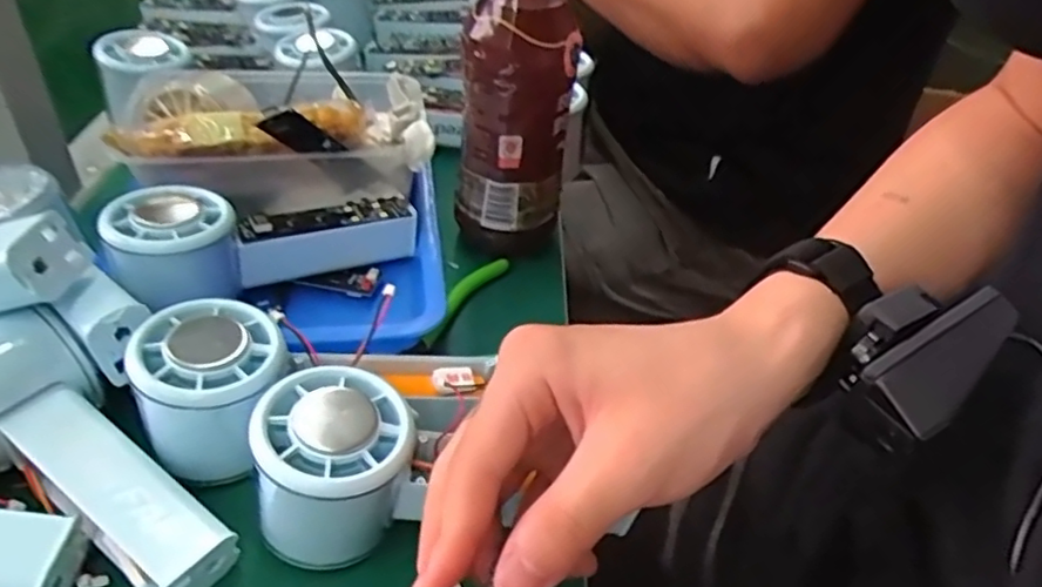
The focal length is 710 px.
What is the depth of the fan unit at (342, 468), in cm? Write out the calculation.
Opposite edges: (329, 366), (329, 570)
Actual span ≈ 7.8 cm
Span in the image = 570 - 366 = 204 px
Distance = focal length * actual span / span in the image = 710 * 7.8 / 204 = 27.1 cm
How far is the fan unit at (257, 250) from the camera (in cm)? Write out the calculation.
Opposite edges: (101, 256), (414, 208)
Actual span ≈ 16.5 cm
Span in the image = sqrt((414 - 101)^2 + (256 - 208)^2) = 317 px
Distance = focal length * actual span / span in the image = 710 * 16.5 / 317 = 37.0 cm
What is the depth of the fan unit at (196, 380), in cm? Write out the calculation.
Opposite edges: (206, 299), (206, 485)
Actual span ≈ 7.7 cm
Span in the image = 485 - 299 = 186 px
Distance = focal length * actual span / span in the image = 710 * 7.7 / 186 = 29.4 cm
